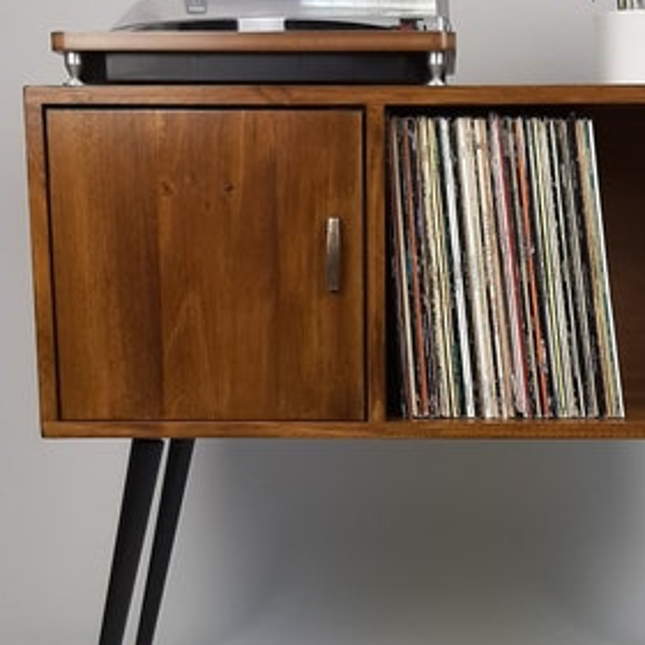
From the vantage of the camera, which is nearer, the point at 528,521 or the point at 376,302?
the point at 376,302

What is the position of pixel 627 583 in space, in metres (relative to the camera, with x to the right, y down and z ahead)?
(0.45, 0.39, 2.03)

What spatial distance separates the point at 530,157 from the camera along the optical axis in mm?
1454

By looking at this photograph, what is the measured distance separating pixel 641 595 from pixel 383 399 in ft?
2.55

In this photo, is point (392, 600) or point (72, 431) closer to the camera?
point (72, 431)

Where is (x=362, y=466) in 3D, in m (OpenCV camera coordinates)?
(0.06, 0.22, 2.08)

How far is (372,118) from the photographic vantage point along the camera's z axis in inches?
55.8

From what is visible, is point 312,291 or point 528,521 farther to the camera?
point 528,521

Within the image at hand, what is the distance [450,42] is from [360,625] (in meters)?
0.90

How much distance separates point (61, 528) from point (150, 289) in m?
0.74

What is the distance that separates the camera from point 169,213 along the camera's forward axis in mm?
1442

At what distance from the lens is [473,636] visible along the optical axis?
1.92 metres

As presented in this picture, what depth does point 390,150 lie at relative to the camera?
4.77 feet

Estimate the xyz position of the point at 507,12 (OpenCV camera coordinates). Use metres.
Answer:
(0.26, -0.43, 1.97)

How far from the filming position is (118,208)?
145 centimetres

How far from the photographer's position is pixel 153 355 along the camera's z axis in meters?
1.46

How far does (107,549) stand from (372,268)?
0.84 meters

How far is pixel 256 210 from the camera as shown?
4.70 feet

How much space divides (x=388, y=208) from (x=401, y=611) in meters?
0.77

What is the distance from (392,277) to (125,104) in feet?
1.05

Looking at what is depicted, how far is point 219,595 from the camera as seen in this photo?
2058 millimetres
